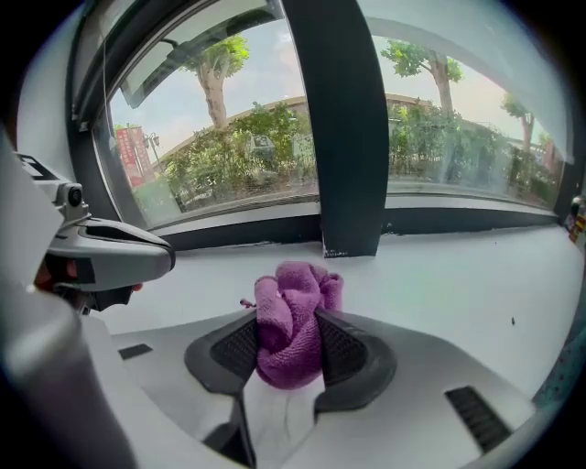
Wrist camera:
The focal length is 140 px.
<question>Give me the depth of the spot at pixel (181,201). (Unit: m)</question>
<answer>about 0.346 metres</answer>
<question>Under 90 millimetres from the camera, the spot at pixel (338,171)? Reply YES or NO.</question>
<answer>NO</answer>
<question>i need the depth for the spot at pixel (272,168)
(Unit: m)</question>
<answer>about 0.267 metres</answer>
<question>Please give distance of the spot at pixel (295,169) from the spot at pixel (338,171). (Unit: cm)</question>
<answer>about 14.9 centimetres</answer>
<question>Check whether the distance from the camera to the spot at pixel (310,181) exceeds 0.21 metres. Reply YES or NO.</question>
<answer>YES</answer>
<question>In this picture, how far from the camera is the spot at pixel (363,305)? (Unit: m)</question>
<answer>about 0.138 metres</answer>
